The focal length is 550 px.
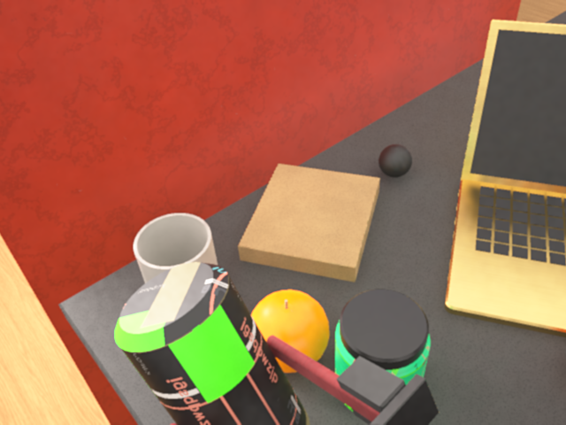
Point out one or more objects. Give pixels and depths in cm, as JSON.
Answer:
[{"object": "box", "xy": [311, 221], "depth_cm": 63.3}, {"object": "ball", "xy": [395, 160], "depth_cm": 69.1}]

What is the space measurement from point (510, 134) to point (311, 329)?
1.168 feet

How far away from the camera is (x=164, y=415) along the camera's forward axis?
49.7 cm

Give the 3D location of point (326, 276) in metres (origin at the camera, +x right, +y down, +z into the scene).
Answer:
(0.048, 0.070, 0.603)

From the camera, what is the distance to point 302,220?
25.06 inches

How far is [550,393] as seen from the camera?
0.49m

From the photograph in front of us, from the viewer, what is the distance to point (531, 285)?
0.56 metres

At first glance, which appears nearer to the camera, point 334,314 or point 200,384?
point 200,384

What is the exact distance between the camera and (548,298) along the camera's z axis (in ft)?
1.81

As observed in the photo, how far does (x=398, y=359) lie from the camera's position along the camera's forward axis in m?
0.42

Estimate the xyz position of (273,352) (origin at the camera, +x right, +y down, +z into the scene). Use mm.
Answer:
(-6, 83, 326)

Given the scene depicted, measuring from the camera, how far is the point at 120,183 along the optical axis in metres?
0.75

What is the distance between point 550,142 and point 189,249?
1.425ft

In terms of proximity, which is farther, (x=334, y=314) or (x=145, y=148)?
(x=145, y=148)

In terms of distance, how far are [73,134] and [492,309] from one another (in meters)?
0.52

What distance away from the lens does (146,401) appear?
50.8 centimetres

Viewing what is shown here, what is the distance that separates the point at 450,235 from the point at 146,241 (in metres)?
0.34

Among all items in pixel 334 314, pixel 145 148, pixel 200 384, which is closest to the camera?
pixel 200 384
